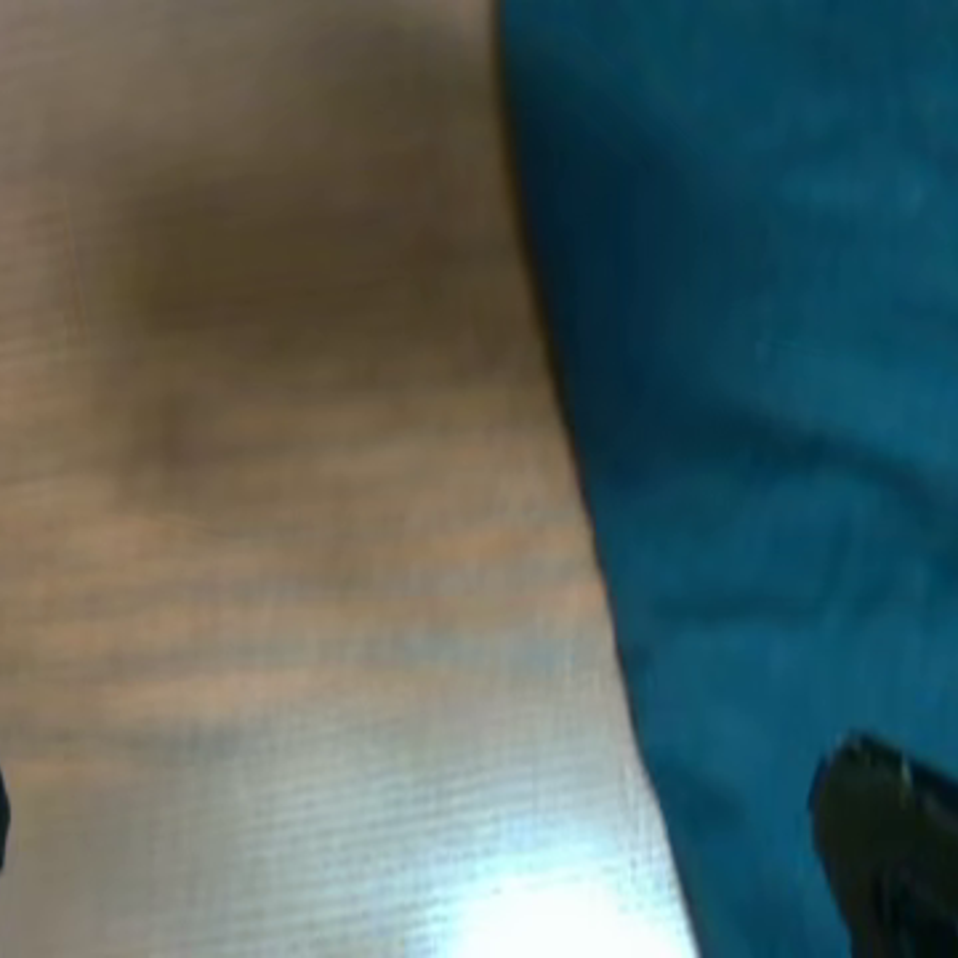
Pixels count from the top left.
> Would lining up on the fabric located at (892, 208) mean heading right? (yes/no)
Yes
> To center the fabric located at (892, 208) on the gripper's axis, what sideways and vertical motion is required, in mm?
right: 118, up: 39
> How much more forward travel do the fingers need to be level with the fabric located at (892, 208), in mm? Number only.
147
